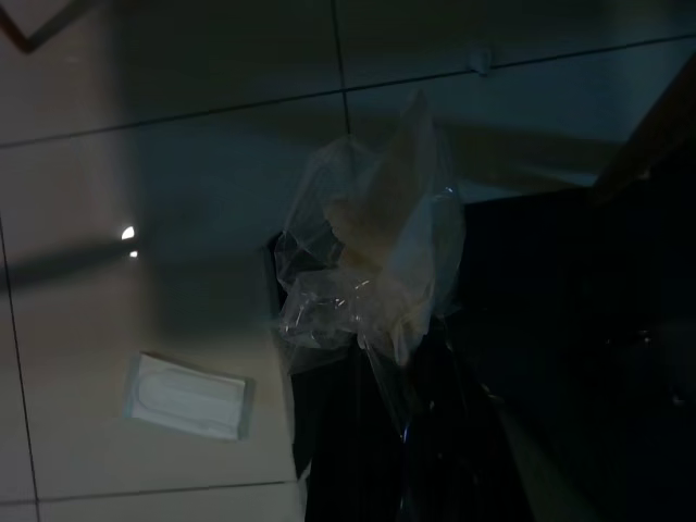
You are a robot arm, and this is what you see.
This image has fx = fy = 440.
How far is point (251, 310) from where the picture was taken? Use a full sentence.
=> Seen from the camera, point (251, 310) lies at a depth of 60.0 cm.
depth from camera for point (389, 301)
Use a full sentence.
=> Measured from the camera, point (389, 301) is 9.0 cm away.
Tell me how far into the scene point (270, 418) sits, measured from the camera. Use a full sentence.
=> The distance from the camera to point (270, 418) is 60.0 cm.
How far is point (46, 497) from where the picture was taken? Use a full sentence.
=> The distance between the camera and point (46, 497) comes out to 62.2 cm.
